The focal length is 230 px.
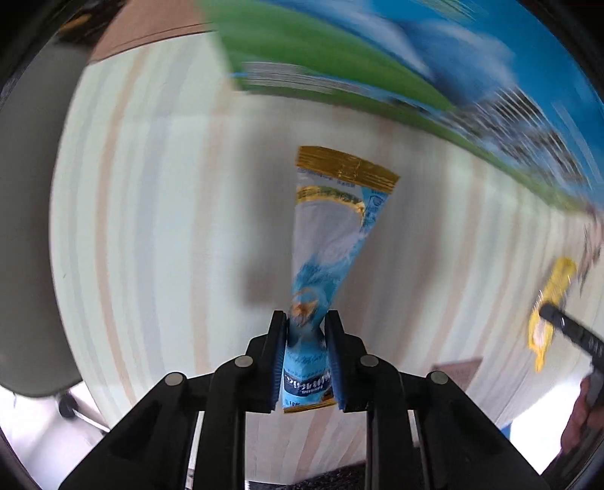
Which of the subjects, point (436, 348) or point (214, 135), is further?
point (436, 348)

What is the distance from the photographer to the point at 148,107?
0.257 feet

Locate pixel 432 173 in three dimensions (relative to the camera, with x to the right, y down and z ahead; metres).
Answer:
(0.062, -0.040, 0.095)

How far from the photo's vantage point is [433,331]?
0.363 feet

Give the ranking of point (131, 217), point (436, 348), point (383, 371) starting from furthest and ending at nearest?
point (436, 348) → point (131, 217) → point (383, 371)

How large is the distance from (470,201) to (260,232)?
11.0 cm

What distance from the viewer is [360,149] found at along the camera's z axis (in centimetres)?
9.1

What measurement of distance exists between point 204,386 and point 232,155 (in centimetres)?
9.0

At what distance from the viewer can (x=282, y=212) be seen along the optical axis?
94mm

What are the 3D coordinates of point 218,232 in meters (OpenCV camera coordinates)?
(-0.037, -0.010, 0.094)

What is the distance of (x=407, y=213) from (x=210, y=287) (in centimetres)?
9.5

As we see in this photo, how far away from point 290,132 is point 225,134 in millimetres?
28

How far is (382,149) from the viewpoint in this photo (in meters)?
0.091

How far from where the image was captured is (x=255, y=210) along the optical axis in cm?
9.3

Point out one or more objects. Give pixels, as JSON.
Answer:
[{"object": "grey chair", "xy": [22, 225]}]

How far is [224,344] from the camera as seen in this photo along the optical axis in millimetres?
103

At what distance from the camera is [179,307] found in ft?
0.322
